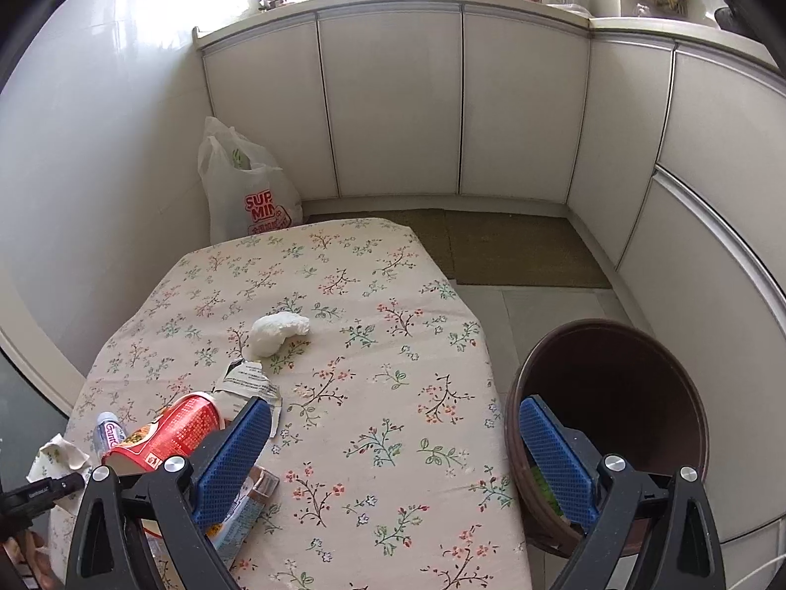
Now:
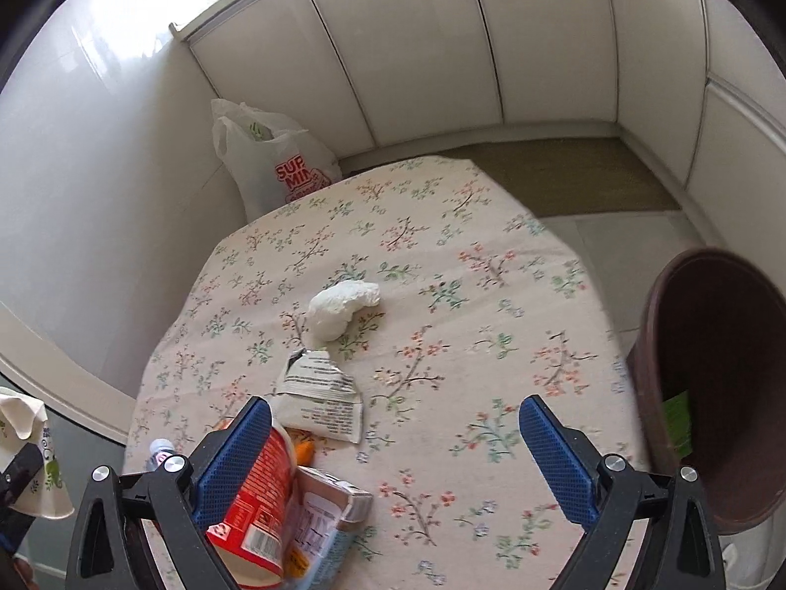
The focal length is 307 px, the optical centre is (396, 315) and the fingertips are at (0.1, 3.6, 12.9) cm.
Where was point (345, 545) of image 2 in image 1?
[253, 514]
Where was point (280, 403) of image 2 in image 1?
[217, 398]
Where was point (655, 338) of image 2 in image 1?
[525, 386]
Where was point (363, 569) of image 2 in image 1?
[265, 541]
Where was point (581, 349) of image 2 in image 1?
[461, 390]
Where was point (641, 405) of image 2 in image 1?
[507, 438]
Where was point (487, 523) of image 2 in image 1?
[368, 514]
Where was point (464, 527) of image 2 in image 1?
[350, 515]
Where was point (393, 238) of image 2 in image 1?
[329, 284]
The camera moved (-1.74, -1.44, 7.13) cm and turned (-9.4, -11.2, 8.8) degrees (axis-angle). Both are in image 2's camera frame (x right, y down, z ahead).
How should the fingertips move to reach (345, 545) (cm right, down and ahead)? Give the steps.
Match in image 1: (253, 514)
Lens distortion: large, but it mostly cancels out here
Without the rotation = (253, 514) rotated by (9.4, 11.2, -8.8) degrees = (353, 452)
Disparity in y = 452 - 545 = -93 px
Pixels from centre = 452 - 315 = 137 px
Depth = (focal length · move down - pixels from centre · move ahead) / disparity = (307 · (-1.44) - 137 · 7.13) / (-93) = (-442.08 - 976.81) / (-93) = -1418.89 / (-93) = 15.3 cm
Right of the camera ≈ -3.3 cm
Down from the camera ≈ 14.7 cm
Offset = (right, down, depth) - fingertips = (-3.3, 14.7, 15.3) - (0.1, 3.6, 12.9) = (-3.4, 11.1, 2.4) cm
Between the fingers? no
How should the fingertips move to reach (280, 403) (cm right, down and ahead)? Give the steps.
Match in image 1: (217, 398)
Lens distortion: too large to triangulate
Depth ≈ 24.5 cm
Right of the camera ≈ -10.1 cm
Down from the camera ≈ 7.7 cm
Offset = (right, down, depth) - fingertips = (-10.1, 7.7, 24.5) - (0.1, 3.6, 12.9) = (-10.2, 4.1, 11.6) cm
Between the fingers? no
